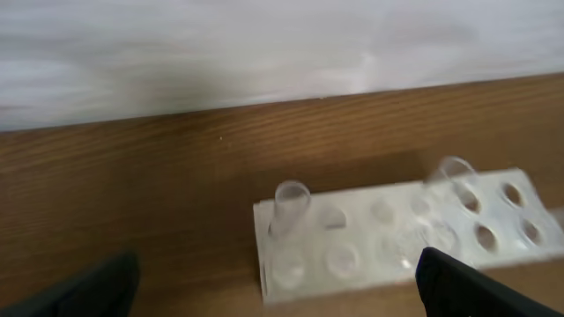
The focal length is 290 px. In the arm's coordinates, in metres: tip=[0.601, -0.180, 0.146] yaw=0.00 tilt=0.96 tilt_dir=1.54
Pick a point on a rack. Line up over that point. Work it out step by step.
Rack: pixel (387, 219)
Where the gripper would land: (271, 282)
Gap right in the picture ≈ 0.066 m
Gap up in the picture ≈ 0.037 m
Picture right, in the arm's axes = (cos(yaw), sin(yaw)) = (cos(0.00), sin(0.00)) = (1.000, 0.000)
Picture up, in the arm's axes = (-sin(yaw), cos(yaw)) = (0.000, 1.000)
Move = gap right × picture right + gap up × picture up = 0.066 × (1.000, 0.000) + 0.037 × (0.000, 1.000) = (0.066, 0.037) m
Target = tip + move = (0.601, -0.180) + (0.066, 0.037) = (0.667, -0.143) m
Distance to move = √(0.066² + 0.037²) = 0.076 m
Lined up before the move (within 0.02 m)? 0.076 ≥ 0.02, so no
